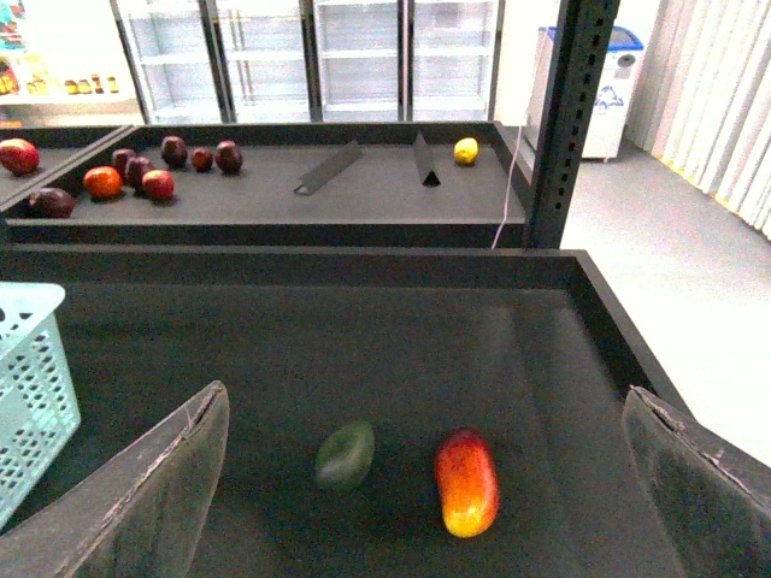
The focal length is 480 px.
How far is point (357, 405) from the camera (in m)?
0.62
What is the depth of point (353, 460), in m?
0.51
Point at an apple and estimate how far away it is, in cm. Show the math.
Location: (19, 157)
Edges: (19, 139), (19, 175)
Size in pixels = 175 - 139 = 36 px
True size ≈ 10.2 cm
Depth = focal length · true size / size in pixels = 480 · 10.2 / 36 = 136.0 cm
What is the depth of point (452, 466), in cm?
50.0
